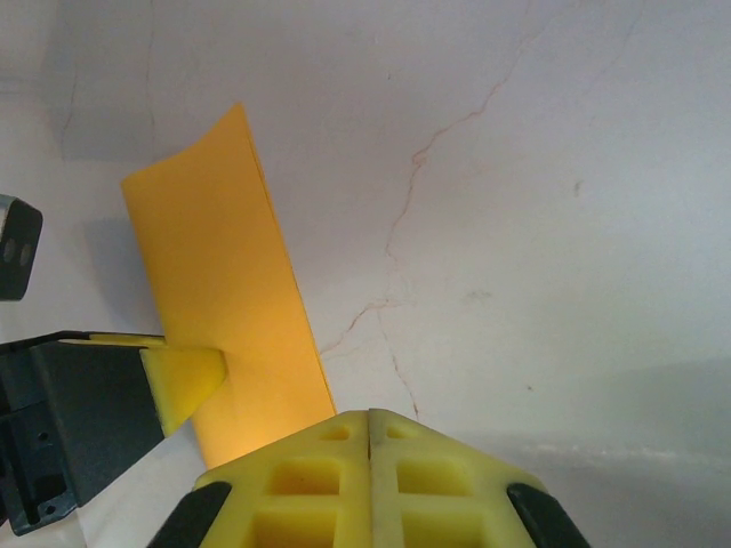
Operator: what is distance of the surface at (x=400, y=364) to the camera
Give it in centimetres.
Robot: 14.1
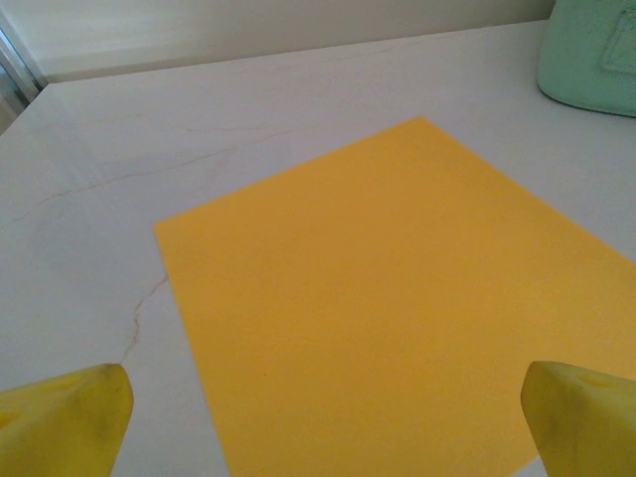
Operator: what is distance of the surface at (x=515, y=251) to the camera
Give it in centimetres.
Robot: 19.3
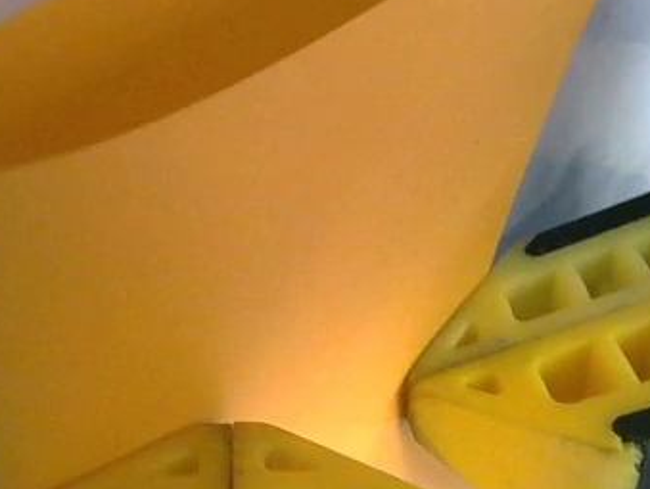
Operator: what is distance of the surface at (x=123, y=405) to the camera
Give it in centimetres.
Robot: 8.2
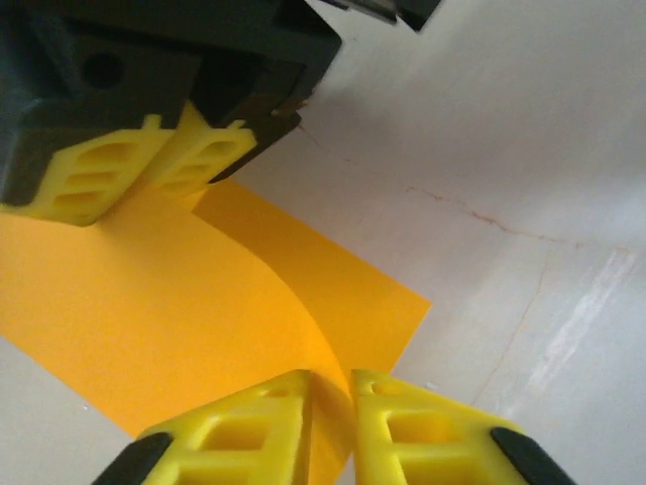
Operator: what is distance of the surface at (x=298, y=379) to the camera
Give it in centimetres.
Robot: 8.4
